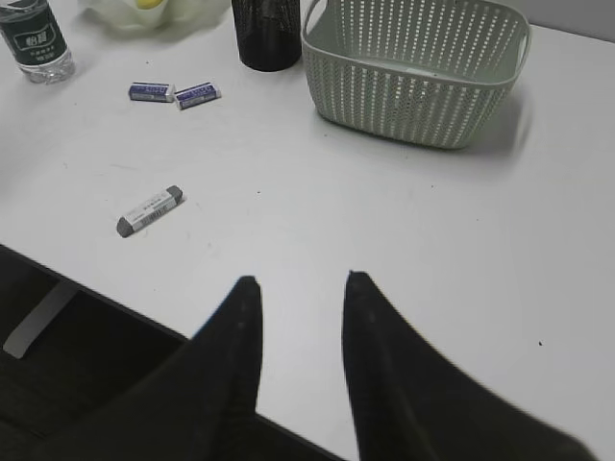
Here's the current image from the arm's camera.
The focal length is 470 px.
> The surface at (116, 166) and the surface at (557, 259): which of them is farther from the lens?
the surface at (116, 166)
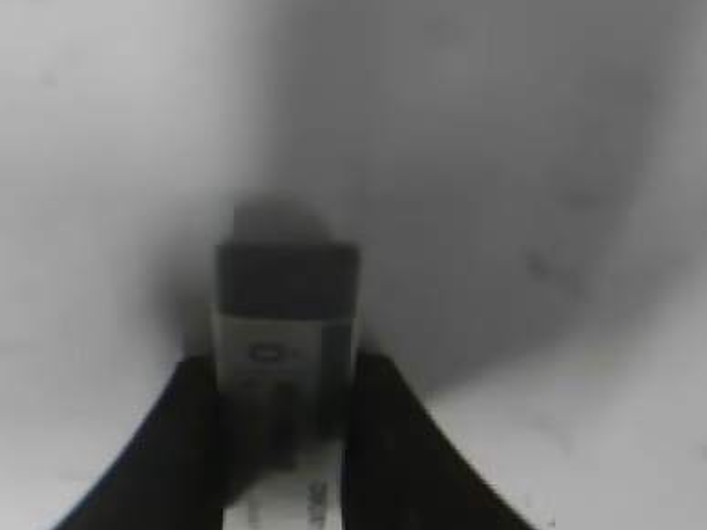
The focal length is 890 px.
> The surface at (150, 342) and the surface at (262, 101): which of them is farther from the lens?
the surface at (150, 342)
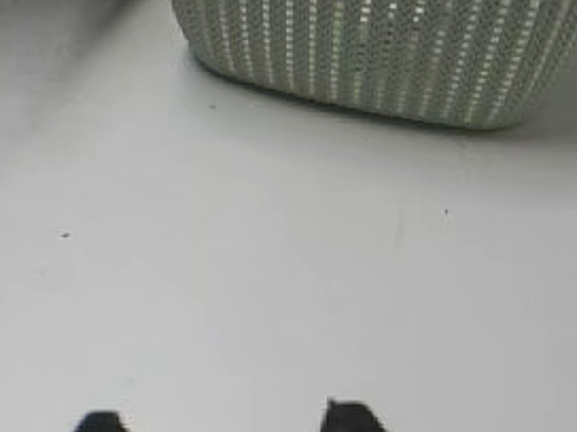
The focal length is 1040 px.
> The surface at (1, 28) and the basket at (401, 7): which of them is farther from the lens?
the surface at (1, 28)
